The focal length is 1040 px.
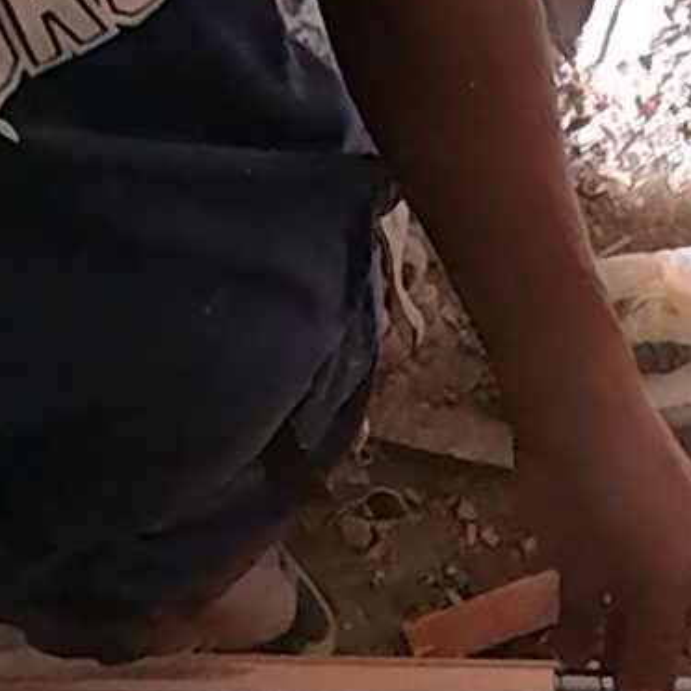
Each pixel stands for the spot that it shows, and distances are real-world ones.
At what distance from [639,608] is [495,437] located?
3.57 inches

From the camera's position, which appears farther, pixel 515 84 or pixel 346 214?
pixel 346 214

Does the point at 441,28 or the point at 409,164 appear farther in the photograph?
the point at 409,164

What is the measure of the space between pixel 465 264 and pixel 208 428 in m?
0.126

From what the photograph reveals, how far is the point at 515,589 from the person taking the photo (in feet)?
1.427

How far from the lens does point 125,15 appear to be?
10.24 inches

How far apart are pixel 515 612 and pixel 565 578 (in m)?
0.026

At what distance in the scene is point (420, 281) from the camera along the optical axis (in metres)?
0.452

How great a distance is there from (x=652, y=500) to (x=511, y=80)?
0.173 meters

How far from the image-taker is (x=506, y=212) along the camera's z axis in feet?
1.374

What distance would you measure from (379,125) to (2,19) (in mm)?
223

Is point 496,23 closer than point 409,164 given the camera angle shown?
Yes

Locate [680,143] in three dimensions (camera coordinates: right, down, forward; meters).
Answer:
(0.480, -0.288, 1.461)

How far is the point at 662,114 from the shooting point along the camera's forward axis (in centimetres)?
147.0

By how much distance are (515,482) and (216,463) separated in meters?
0.125

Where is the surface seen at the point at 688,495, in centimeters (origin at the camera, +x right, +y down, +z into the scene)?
(13.3, 5.8, 39.9)

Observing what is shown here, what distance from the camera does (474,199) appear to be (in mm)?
425

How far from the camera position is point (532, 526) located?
0.435 m

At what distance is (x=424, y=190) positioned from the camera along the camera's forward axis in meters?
0.440

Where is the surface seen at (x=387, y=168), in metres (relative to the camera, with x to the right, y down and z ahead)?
(0.018, -0.077, 0.448)

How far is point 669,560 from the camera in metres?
0.399
